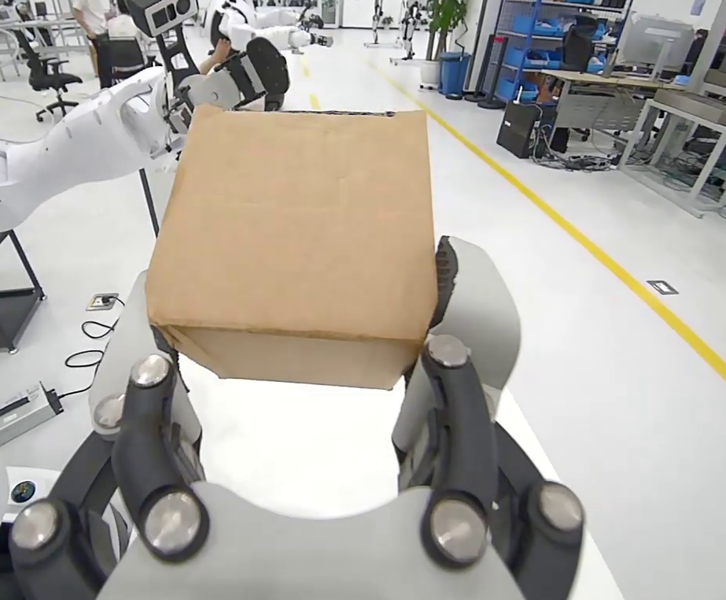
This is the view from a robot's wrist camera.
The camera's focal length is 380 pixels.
1. What's the distance to pixel (297, 144) from the camera position, in metres? Return JSON.
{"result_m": 0.11}
2. pixel (679, 62) vs pixel (699, 242), which is further away
Return JSON.
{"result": "pixel (679, 62)"}
3. Please determine whether pixel (653, 222) is closer to the camera than pixel (651, 498). Return JSON.
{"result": false}
4. the camera and pixel (193, 294) less than 0.04 m apart? Return JSON.
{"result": false}
5. Pixel (29, 179) — depth, in metres? Return JSON.
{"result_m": 0.47}
